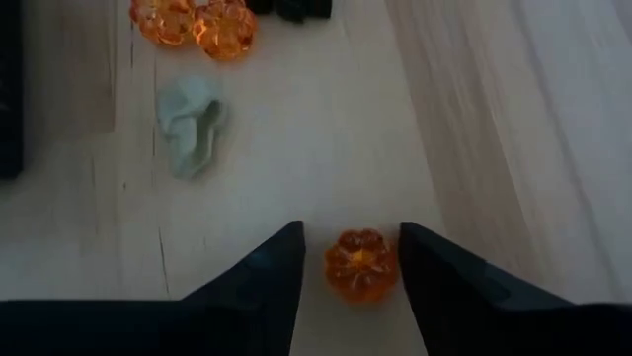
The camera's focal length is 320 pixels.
Question: In the camera's image, would moving the orange pumpkin straight to the right head it toward the pale skull?
Answer: no

Question: If a text caption were centered exactly between the pale skull and the orange pumpkin, on which side of the caption would the orange pumpkin be: left or right?
Answer: right

